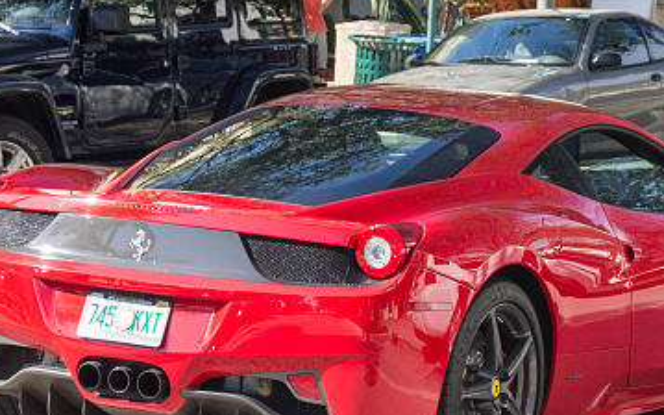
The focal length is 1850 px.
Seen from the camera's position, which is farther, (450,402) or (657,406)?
(657,406)

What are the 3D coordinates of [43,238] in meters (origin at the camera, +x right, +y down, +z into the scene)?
(-0.94, 0.10, 6.14)

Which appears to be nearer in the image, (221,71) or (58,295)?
(58,295)

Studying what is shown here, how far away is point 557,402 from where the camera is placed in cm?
629

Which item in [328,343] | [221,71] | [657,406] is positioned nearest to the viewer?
[328,343]

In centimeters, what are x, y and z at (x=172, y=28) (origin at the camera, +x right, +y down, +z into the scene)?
(-113, -127, 1326)

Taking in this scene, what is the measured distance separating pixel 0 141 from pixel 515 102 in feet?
18.4

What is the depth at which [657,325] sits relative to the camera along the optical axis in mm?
6753

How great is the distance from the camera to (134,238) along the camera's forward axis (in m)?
5.93

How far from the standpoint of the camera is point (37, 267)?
237 inches

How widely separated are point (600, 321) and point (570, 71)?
9.20 metres

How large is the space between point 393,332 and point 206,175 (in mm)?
1134

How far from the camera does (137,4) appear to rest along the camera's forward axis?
13.1 meters

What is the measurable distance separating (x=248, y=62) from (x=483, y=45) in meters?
2.87

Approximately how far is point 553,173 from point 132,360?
5.67 feet

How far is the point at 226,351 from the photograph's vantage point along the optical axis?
18.5ft

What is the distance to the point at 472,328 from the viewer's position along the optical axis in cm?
580

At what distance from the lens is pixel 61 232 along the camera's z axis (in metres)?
6.10

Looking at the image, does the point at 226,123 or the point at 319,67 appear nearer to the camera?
the point at 226,123

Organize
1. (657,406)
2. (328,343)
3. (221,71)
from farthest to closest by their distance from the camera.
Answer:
(221,71)
(657,406)
(328,343)

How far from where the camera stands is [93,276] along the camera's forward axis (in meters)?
5.89

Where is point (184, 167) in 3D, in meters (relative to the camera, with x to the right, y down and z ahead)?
(-0.52, -0.14, 6.57)

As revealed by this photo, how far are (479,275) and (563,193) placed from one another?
31.6 inches
